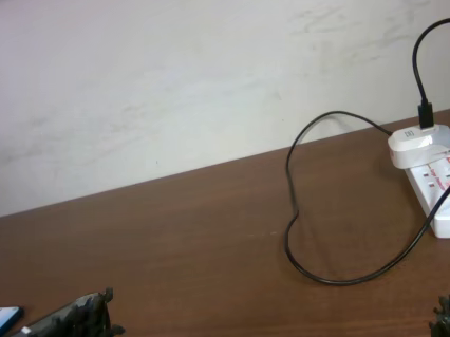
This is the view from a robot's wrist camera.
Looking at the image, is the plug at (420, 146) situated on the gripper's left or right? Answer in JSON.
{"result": "right"}
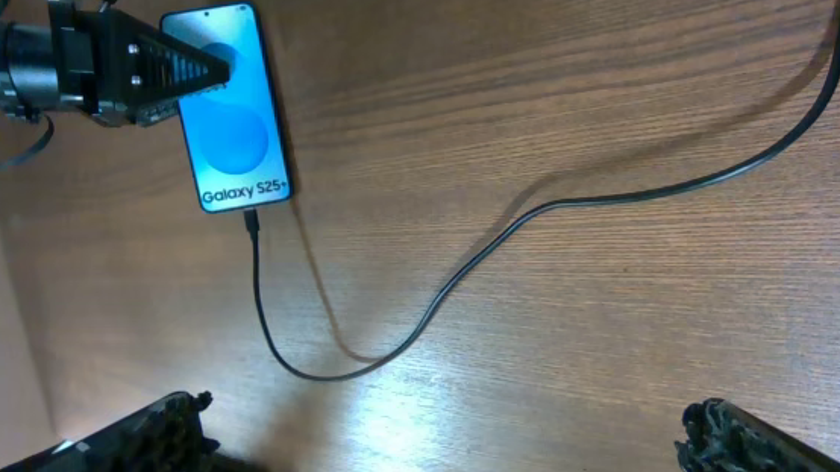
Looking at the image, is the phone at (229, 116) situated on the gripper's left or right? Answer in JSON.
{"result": "left"}
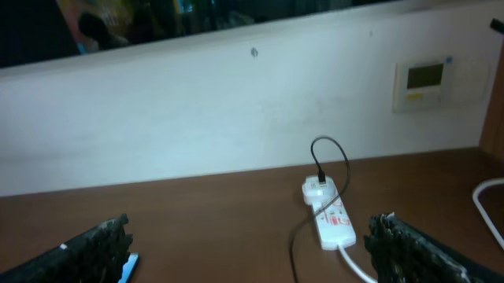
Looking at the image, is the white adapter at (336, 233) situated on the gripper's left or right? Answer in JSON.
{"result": "right"}
